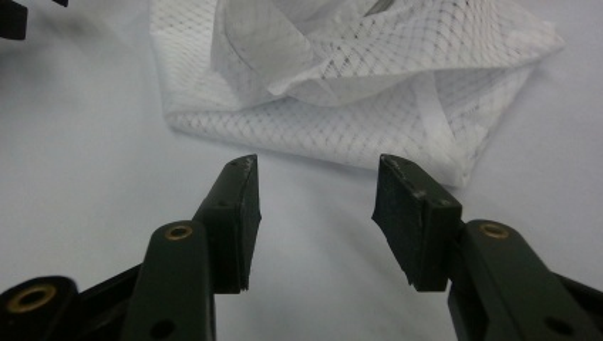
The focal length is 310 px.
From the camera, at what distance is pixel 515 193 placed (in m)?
0.132

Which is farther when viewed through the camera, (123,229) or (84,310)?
(123,229)

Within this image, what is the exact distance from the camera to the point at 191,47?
0.209 m

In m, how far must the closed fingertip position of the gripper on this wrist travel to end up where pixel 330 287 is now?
0.042

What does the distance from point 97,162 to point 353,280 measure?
0.163m

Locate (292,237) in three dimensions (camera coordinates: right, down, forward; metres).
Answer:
(-0.004, 0.030, 0.139)

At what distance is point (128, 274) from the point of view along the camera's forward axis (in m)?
0.067

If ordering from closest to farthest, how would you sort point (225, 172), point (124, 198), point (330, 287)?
point (225, 172) → point (330, 287) → point (124, 198)

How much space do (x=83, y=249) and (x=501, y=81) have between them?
0.226 m

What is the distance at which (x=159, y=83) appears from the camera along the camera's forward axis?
18.9 cm

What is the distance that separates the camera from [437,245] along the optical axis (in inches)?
2.94

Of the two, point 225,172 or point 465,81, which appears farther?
point 465,81

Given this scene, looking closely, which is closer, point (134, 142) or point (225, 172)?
point (225, 172)

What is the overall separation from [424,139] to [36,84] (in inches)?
11.05

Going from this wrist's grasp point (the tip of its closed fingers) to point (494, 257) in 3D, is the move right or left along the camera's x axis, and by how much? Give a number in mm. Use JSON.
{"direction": "right", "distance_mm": 30}

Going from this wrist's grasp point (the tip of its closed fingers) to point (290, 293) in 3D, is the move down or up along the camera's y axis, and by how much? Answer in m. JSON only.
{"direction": "down", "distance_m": 0.043}

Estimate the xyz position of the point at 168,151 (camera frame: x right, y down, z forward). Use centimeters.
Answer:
(-7.6, -1.2, 17.8)

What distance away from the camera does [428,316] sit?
0.115 meters

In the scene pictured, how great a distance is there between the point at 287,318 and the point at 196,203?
0.237 ft

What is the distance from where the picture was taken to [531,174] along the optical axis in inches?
5.32

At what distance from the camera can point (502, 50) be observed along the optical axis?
0.158 meters

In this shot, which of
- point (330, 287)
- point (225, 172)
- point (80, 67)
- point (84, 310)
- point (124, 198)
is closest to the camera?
point (84, 310)

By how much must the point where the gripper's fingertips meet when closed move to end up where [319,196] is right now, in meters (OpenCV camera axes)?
(0.000, 0.004, 0.034)

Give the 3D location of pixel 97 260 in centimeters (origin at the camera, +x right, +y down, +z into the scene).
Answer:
(-10.1, 4.4, 15.2)

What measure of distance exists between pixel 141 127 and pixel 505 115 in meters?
0.204

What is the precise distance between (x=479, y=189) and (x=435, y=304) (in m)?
0.054

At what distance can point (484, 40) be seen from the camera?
0.154 m
